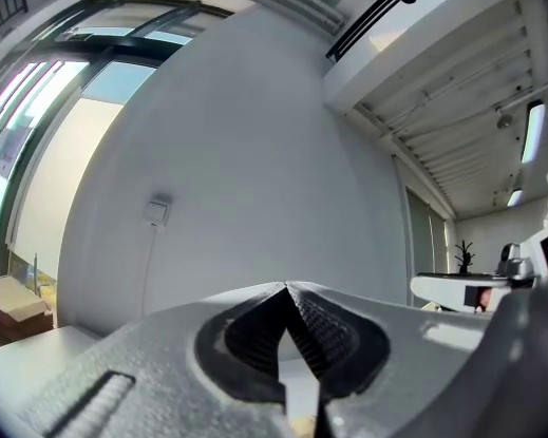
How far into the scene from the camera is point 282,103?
2.866 feet

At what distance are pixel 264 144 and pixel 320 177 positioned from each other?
37.7 cm

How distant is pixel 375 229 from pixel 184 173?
123.0cm

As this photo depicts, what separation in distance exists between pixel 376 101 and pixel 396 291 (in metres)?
1.76

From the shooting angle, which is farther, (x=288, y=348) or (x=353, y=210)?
(x=353, y=210)

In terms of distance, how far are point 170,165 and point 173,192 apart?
119 millimetres

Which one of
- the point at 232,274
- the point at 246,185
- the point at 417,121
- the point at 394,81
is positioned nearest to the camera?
the point at 232,274

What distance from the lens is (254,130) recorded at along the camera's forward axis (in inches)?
29.83

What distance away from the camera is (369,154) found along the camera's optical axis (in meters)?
1.21

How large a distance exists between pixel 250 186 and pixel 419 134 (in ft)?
6.85

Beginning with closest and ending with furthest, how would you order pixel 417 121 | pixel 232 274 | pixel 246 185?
pixel 232 274
pixel 246 185
pixel 417 121

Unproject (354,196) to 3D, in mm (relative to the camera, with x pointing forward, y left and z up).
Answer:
(998, -547, 148)

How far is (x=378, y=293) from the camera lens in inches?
37.28

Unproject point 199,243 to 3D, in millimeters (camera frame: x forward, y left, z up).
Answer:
(582, 285, -94)

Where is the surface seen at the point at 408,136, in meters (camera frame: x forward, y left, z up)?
(1.386, -1.604, 0.979)

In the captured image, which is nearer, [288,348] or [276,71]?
[288,348]

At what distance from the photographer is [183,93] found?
619 millimetres

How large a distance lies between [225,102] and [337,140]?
2.640ft

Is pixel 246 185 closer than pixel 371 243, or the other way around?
pixel 246 185

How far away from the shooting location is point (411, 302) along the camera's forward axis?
1.10 m

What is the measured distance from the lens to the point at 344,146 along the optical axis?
3.493 feet

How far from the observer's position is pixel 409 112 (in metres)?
1.08

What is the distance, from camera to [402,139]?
145.8 centimetres
